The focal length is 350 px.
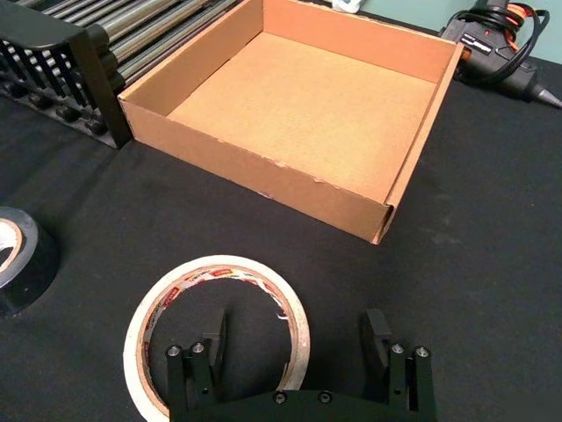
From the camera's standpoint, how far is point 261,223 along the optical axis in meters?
0.22

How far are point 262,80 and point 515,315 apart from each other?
0.861 feet

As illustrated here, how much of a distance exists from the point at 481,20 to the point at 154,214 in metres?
0.31

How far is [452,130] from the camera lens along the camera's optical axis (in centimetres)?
28.1

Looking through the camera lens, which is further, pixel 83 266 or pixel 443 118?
pixel 443 118

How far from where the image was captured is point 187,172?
0.25 metres

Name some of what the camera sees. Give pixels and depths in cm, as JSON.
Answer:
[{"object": "white tape", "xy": [135, 348], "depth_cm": 17.0}]

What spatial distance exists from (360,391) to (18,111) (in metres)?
0.33

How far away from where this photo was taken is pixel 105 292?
195mm

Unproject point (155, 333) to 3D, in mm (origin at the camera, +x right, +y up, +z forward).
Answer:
(-68, -62, 183)

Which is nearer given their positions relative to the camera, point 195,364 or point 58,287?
point 195,364

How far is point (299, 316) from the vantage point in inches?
7.19

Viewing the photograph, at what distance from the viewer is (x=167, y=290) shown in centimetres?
18.9

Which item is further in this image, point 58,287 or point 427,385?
point 58,287

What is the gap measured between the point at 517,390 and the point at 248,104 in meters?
0.26

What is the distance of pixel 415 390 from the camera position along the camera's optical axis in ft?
0.46

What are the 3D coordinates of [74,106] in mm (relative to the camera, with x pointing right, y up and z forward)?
(-160, 84, 262)

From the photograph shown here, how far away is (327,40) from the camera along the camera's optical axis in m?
0.34
